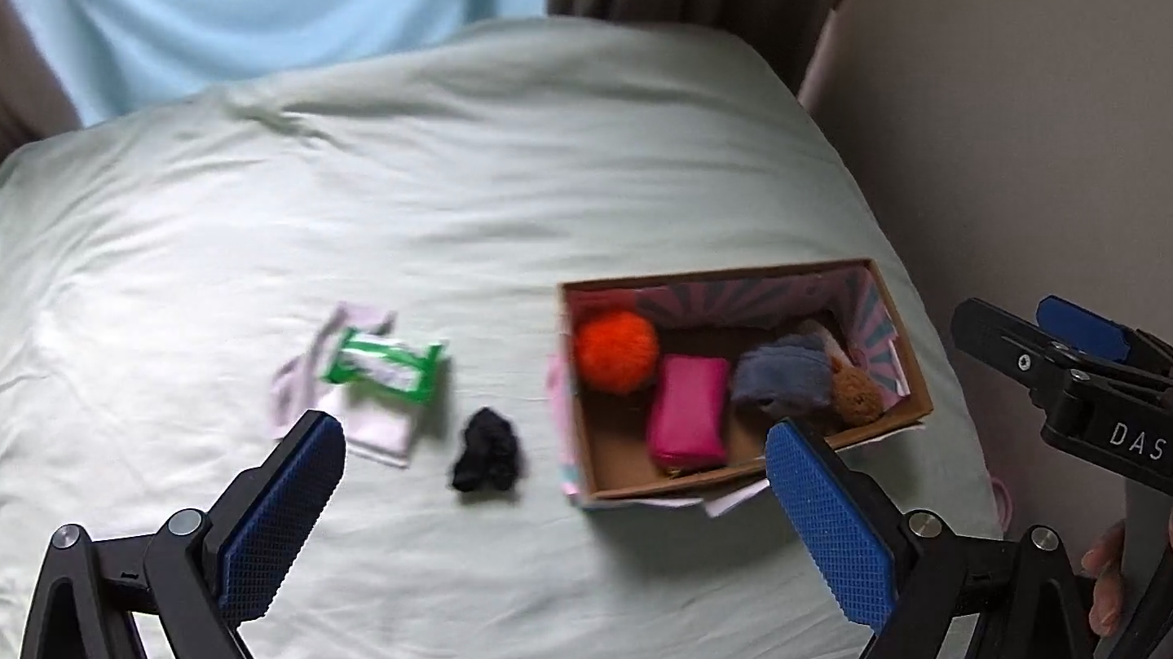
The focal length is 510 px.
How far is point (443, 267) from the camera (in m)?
0.495
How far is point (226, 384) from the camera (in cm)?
40.6
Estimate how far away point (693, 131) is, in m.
0.619
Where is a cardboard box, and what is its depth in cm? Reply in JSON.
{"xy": [720, 487], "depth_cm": 31.7}
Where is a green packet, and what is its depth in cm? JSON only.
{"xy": [382, 367], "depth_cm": 39.3}
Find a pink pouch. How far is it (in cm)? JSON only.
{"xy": [690, 420], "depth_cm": 37.5}
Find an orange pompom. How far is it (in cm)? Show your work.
Position in the image: (616, 351)
Edges: (572, 351), (659, 351)
Apparent span = 659 - 572 = 87 px
Actual span ~ 6.8 cm
Distance from the camera = focal length * actual span / apparent span = 510 * 6.8 / 87 = 39.9 cm
